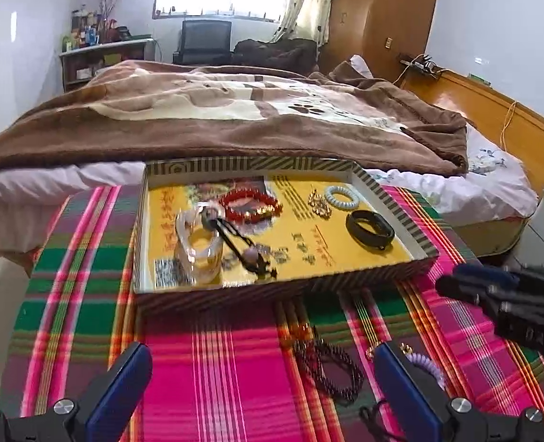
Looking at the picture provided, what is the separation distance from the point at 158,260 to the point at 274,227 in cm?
13.9

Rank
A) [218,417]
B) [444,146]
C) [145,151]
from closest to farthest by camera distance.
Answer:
1. [218,417]
2. [145,151]
3. [444,146]

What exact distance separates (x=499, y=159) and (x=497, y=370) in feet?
3.660

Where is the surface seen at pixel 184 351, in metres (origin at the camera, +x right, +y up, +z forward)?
(-0.070, -0.102, 0.208)

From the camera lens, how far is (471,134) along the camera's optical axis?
1.147 meters

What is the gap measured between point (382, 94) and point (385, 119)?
1.340 feet

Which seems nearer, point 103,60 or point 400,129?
point 400,129

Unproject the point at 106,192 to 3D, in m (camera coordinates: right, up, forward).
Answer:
(-0.234, 0.047, 0.371)

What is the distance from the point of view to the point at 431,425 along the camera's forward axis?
0.058 metres

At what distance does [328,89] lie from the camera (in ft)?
5.532

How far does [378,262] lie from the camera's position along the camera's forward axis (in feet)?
1.078

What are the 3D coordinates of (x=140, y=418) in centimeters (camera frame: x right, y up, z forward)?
(-9.3, -13.5, 15.5)

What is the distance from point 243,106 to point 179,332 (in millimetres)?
856

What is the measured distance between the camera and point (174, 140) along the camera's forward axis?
0.620m

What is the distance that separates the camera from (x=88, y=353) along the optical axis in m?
0.186

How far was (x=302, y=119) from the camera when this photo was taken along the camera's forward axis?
911 mm

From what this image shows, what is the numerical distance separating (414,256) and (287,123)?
61.4 centimetres

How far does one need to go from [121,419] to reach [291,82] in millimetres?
1844

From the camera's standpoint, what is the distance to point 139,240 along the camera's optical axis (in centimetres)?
26.8

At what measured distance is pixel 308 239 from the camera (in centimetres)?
33.9

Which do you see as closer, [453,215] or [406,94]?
[453,215]

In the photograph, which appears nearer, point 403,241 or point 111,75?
point 403,241

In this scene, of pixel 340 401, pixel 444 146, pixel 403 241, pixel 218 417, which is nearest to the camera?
pixel 218 417
